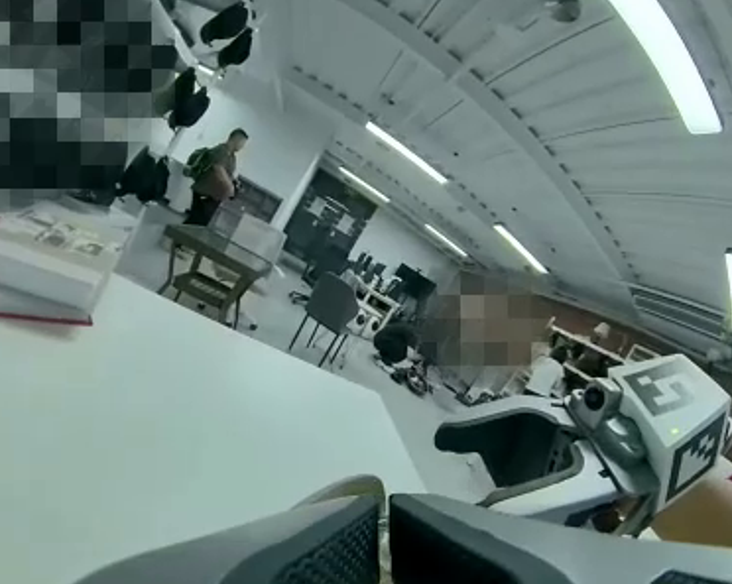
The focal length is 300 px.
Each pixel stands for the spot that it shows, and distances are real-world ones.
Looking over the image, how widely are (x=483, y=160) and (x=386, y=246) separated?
1809mm

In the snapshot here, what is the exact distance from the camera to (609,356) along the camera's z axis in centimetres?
312.0

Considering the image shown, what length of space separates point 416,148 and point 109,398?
4.576 m

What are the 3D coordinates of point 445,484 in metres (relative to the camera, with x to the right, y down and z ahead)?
(0.594, 1.414, 1.851)

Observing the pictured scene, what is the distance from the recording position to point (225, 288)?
79.83 inches

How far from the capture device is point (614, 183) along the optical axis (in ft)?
7.215

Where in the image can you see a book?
(36,266)

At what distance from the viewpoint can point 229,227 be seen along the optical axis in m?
4.301

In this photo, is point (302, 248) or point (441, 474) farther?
point (302, 248)

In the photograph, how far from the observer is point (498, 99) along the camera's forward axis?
2.302 meters

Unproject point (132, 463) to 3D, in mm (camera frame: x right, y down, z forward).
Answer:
(-192, 129, 180)

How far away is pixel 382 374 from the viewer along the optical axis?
3.524 meters

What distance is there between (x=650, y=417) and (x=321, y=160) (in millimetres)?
4836

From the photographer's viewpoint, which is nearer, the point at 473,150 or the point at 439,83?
the point at 439,83

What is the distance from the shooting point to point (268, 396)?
1.305ft

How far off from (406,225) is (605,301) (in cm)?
317.7

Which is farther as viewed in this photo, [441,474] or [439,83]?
[439,83]

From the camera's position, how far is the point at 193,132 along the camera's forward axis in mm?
4196
